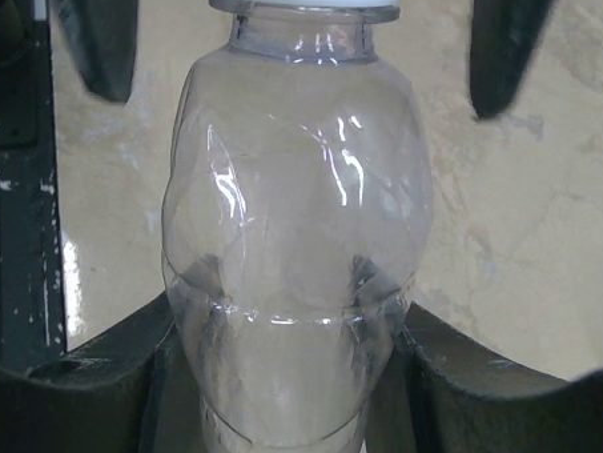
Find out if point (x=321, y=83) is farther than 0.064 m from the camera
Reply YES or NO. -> YES
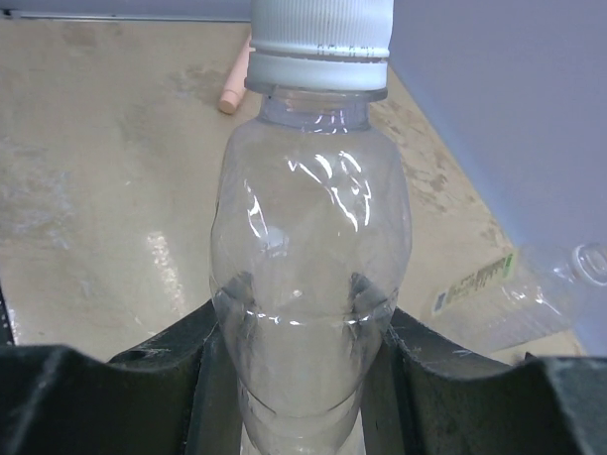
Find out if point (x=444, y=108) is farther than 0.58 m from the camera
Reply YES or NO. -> YES
